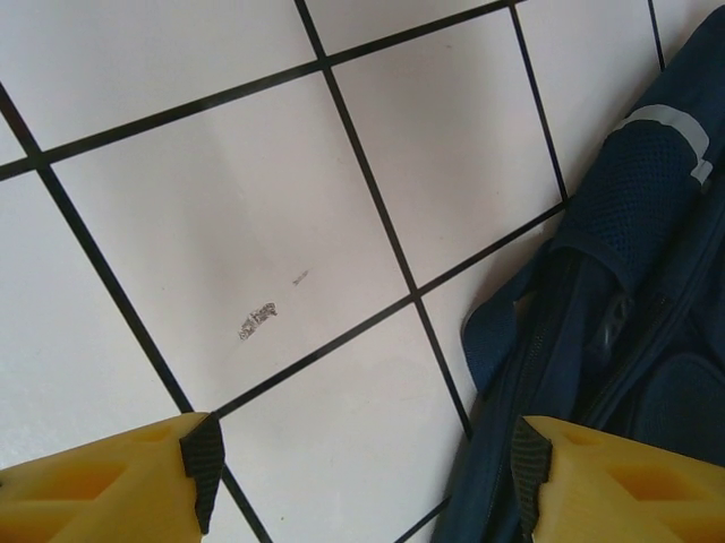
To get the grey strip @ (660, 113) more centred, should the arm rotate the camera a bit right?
Yes
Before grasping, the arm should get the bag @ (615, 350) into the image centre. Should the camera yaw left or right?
Right
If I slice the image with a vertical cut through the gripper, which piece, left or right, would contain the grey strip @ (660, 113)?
Right
